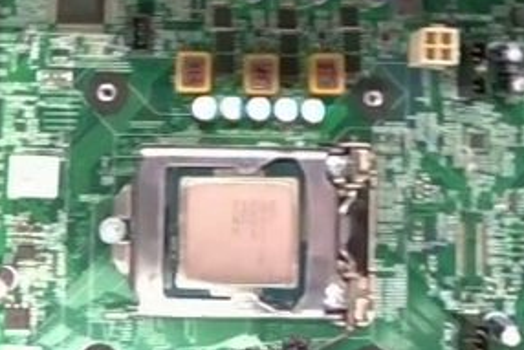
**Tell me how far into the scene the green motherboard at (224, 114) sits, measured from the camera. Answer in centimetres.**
About 19.7 centimetres.

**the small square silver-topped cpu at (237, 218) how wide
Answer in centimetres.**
About 3.2 centimetres.

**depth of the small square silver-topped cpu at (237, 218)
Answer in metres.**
Maybe 0.197 metres.

